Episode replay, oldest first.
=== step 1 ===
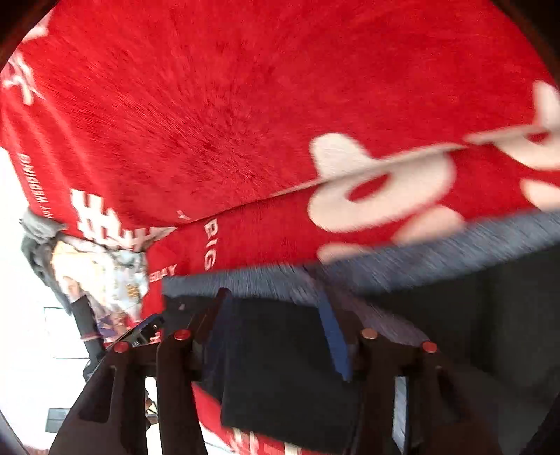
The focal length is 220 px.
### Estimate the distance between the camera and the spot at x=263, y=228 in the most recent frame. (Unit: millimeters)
Depth: 276 millimetres.

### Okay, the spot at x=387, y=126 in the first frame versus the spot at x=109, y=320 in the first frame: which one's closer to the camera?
The spot at x=387, y=126 in the first frame is in front.

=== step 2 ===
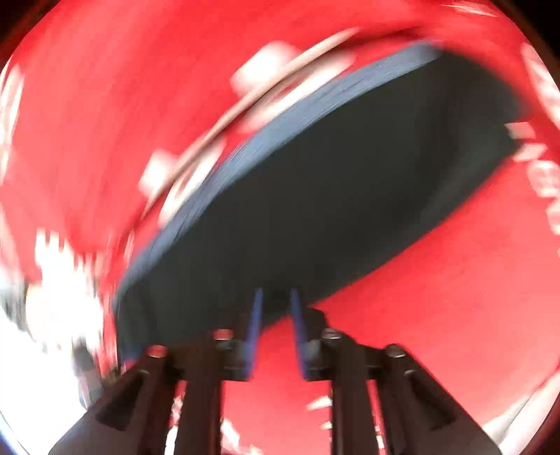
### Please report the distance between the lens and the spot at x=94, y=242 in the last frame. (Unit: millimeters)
It's about 376 millimetres away.

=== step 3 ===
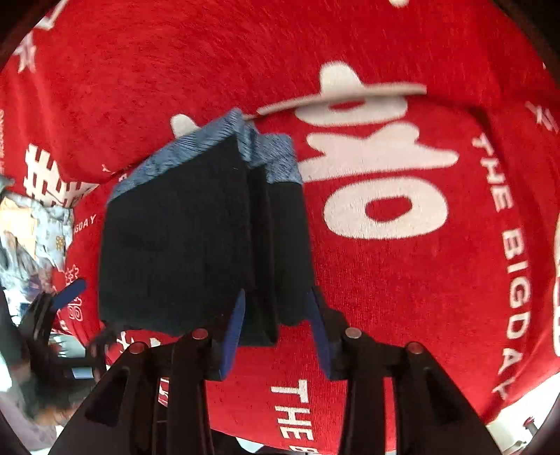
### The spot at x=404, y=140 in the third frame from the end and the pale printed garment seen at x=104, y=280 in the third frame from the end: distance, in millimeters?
I get 793 millimetres.

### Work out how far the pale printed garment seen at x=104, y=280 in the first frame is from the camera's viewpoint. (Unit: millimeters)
Its depth is about 537 millimetres.

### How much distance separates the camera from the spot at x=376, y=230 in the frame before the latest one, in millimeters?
I'd say 142 millimetres.

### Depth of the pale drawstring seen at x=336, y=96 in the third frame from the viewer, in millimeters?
Somewhere near 194 millimetres.

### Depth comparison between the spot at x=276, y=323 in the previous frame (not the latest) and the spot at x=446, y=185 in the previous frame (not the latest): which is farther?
The spot at x=276, y=323 in the previous frame (not the latest) lies farther out.

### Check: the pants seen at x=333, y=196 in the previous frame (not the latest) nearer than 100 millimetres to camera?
No.

